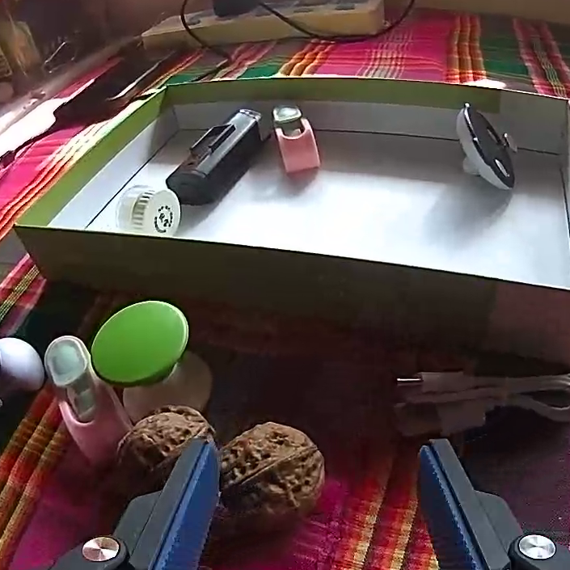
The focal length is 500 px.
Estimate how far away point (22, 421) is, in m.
0.170
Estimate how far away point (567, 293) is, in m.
0.135
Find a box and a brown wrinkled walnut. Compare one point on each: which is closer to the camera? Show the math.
Box: at (394, 242), depth: about 20.6 cm
Brown wrinkled walnut: at (273, 469), depth: about 12.3 cm
Compare the depths: 12.3 < 20.6
Closer: brown wrinkled walnut
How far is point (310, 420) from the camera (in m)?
0.158
